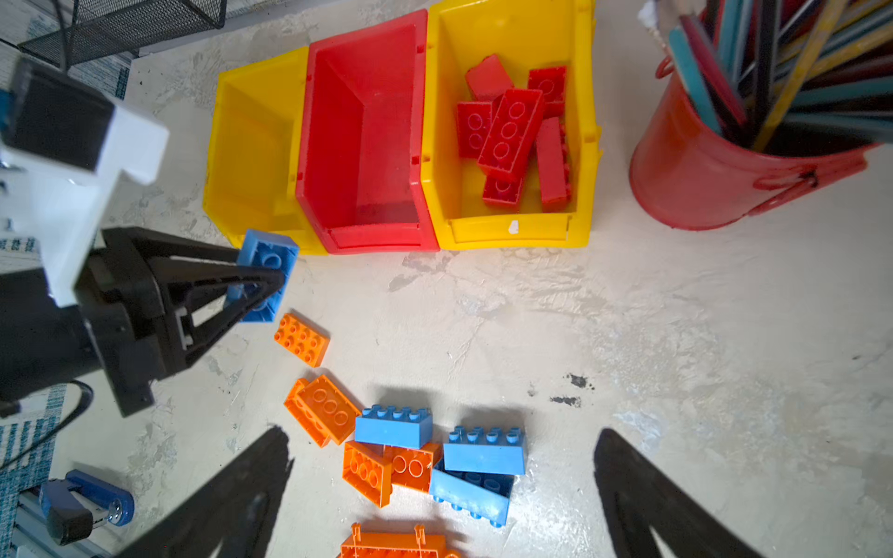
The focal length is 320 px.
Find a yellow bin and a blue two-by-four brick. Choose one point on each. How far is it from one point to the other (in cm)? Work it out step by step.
Yellow bin: pixel (537, 33), depth ≈ 25.9 cm
Blue two-by-four brick: pixel (395, 427), depth ≈ 27.3 cm
Offset in the image plane ≈ 33.2 cm
Depth offset = 27.3 − 25.9 = 1.4 cm
Total distance = √(offset in the image plane² + depth offset²) = √(33.2² + 1.4²) = 33.2 cm
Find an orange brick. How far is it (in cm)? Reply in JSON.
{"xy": [410, 461], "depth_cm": 27.5}
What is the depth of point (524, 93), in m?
0.248
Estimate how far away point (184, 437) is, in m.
0.400
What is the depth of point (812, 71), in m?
0.148
